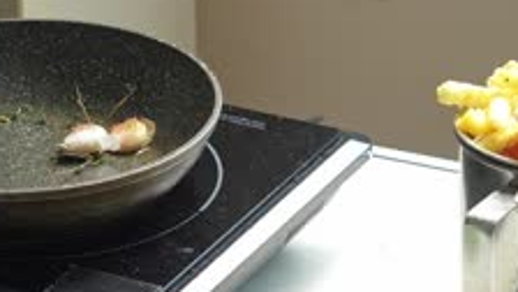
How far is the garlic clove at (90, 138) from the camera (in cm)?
153.0
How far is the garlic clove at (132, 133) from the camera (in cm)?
154.2
